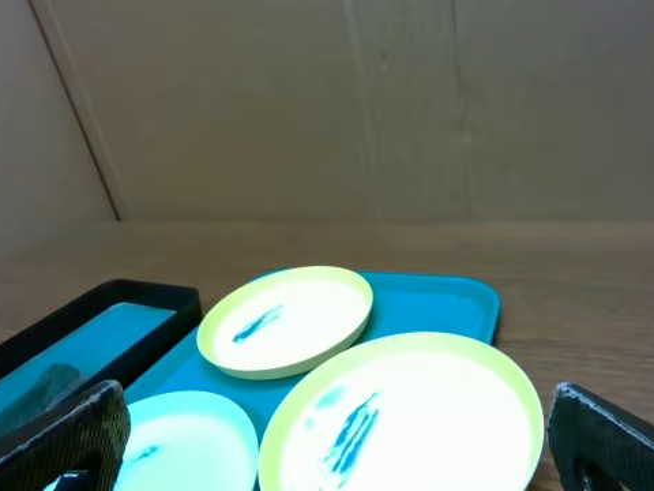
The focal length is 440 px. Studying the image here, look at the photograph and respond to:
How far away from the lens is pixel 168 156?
88.1 centimetres

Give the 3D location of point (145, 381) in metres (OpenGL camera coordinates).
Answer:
(-0.172, -0.129, -0.422)

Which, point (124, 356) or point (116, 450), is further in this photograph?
point (124, 356)

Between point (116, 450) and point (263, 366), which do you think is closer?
point (116, 450)

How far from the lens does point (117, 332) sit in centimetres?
52.7

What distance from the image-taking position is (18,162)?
90.0cm

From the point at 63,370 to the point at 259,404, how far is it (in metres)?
0.227

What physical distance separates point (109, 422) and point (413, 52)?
57.3 centimetres

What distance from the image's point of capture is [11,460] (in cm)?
6.4

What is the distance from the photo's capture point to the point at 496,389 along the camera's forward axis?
0.305 m

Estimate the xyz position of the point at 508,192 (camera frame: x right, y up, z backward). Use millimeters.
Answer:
(240, 69, -576)

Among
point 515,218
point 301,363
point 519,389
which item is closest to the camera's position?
point 519,389

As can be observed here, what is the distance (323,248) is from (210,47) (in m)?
0.384

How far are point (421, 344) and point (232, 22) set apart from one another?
1.887 ft

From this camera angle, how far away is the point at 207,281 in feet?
2.044

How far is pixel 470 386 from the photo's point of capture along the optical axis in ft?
1.039

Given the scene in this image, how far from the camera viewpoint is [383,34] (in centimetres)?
57.2
